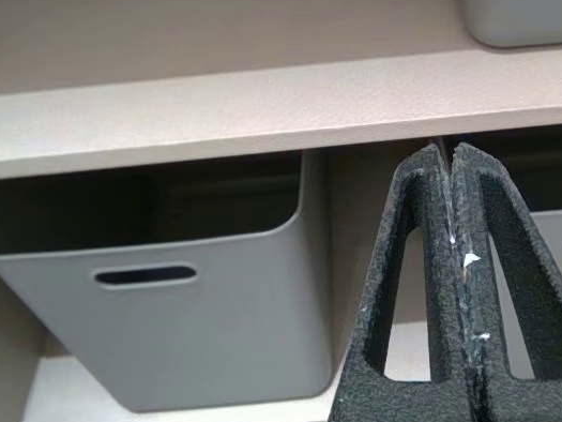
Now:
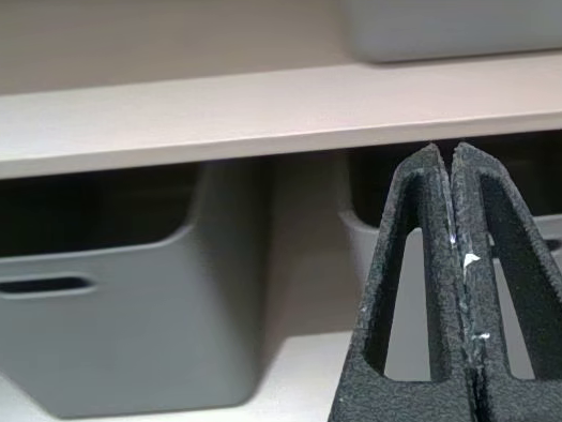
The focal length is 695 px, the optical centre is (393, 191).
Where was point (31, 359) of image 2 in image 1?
[118, 351]
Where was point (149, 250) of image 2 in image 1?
[256, 238]
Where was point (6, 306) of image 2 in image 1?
[106, 298]
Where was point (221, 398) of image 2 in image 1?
[299, 390]
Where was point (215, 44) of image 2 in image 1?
[325, 31]
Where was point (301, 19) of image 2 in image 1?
[407, 7]
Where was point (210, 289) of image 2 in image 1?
[305, 279]
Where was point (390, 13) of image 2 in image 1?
out of view
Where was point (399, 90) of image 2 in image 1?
[521, 75]
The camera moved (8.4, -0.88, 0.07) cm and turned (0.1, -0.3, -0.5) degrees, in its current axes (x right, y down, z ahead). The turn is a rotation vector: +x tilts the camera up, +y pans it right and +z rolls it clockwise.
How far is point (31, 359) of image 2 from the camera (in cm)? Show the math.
Match in image 1: (118, 351)
Lens distortion: small
Corrected for the turn = (118, 351) rotated by (-0.1, 0.3, 0.5) degrees = (121, 350)
Shift in x = 121 − 31 = 90 px
Pixels from centre = 121 − 393 = -272 px
Depth = (focal length × move right − pixels from centre × move ahead) ÷ shift = (695 × 8.4 − (-272) × 0.07) ÷ 90 = (5838 − (-19.04)) ÷ 90 = 5857.04 ÷ 90 = 65.1 cm
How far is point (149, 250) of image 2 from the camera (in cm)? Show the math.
Match in image 1: (256, 238)
Lens distortion: small
Corrected for the turn = (256, 238) rotated by (-0.1, 0.3, 0.5) degrees = (259, 238)
Shift in x = 259 − 149 = 110 px
Pixels from centre = 259 − 393 = -134 px
Depth = (focal length × move right − pixels from centre × move ahead) ÷ shift = (695 × 8.4 − (-134) × 0.07) ÷ 110 = (5838 − (-9.38)) ÷ 110 = 5847.38 ÷ 110 = 53.2 cm
